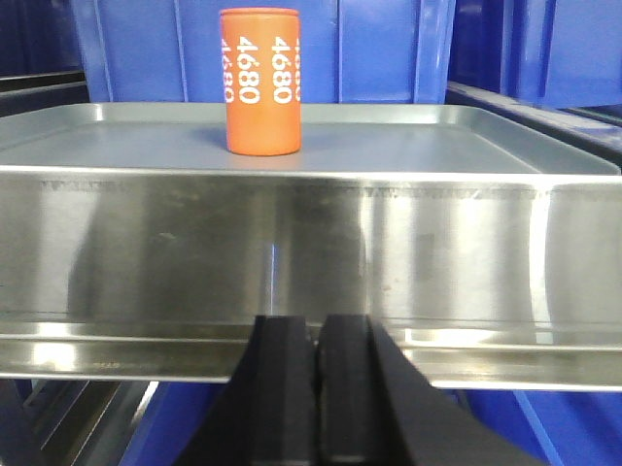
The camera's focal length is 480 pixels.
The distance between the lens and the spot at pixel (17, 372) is 23.1 cm.
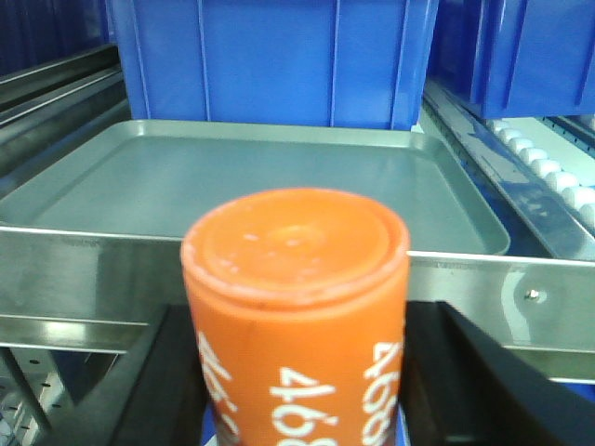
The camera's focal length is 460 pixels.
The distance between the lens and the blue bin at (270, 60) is 48.9 cm.
